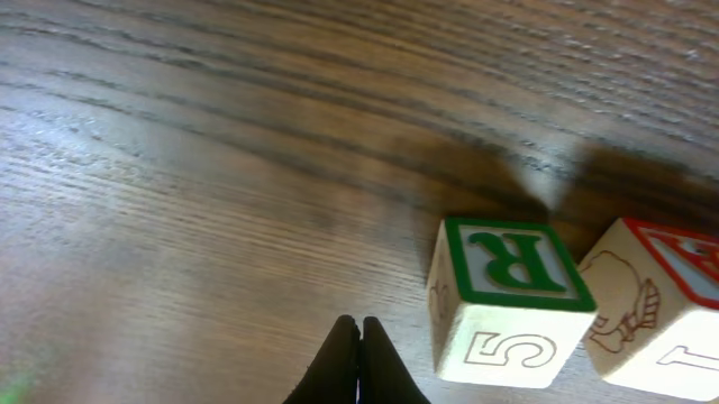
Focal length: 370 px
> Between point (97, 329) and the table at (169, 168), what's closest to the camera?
table at (169, 168)
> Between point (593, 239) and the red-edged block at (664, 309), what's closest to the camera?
red-edged block at (664, 309)
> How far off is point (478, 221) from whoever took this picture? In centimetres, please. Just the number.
9.8
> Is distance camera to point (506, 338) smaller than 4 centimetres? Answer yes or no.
no
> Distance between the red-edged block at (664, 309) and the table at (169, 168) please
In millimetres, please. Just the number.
124
